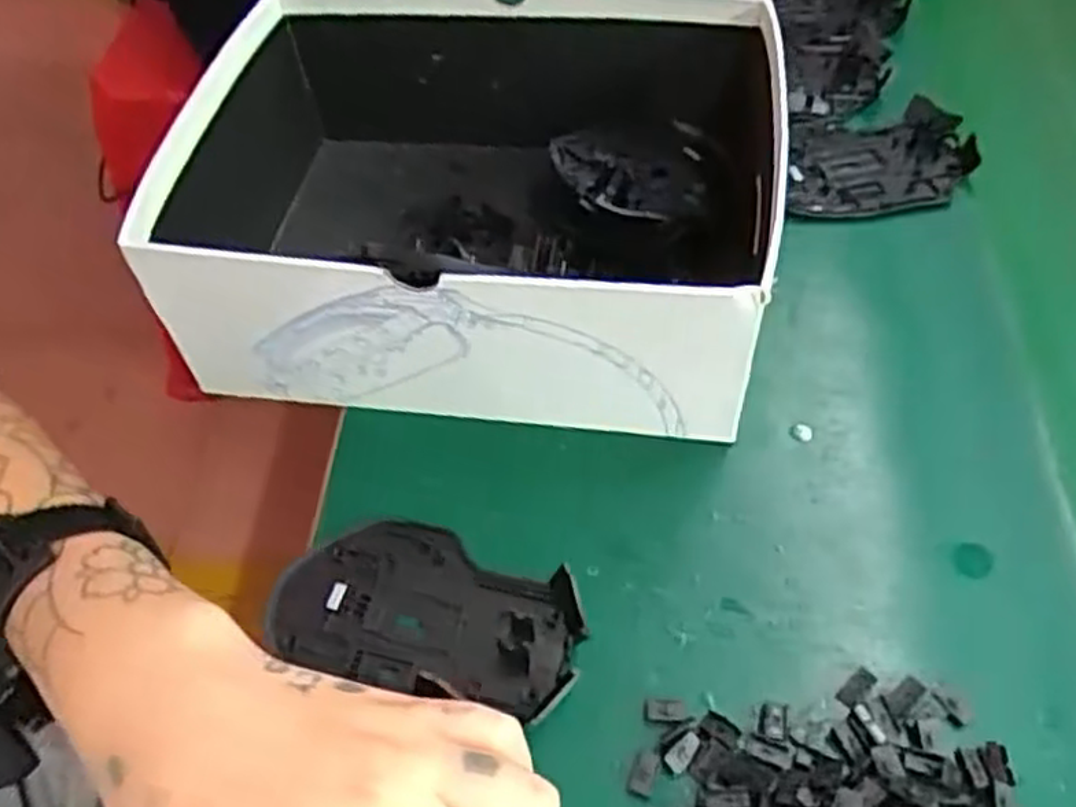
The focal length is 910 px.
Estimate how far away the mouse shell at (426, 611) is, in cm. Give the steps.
Edges: (271, 595), (576, 673)
True size ≈ 11.7 cm
Apparent size = √((576 − 271)² + (673 − 595)²) = 315 px
Distance = focal length × true size / apparent size = 910 × 11.7 / 315 = 33.8 cm
